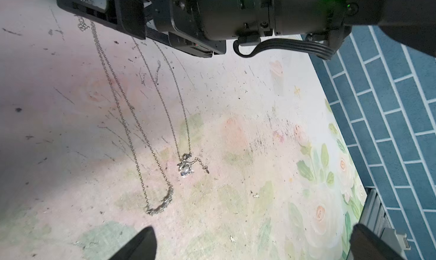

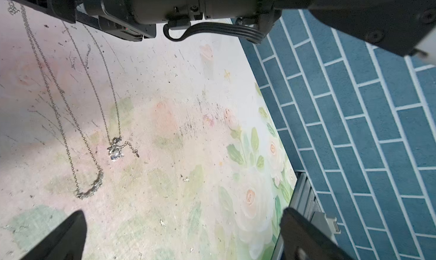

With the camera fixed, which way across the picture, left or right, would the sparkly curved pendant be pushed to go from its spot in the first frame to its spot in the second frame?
left
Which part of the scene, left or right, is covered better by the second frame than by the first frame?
right
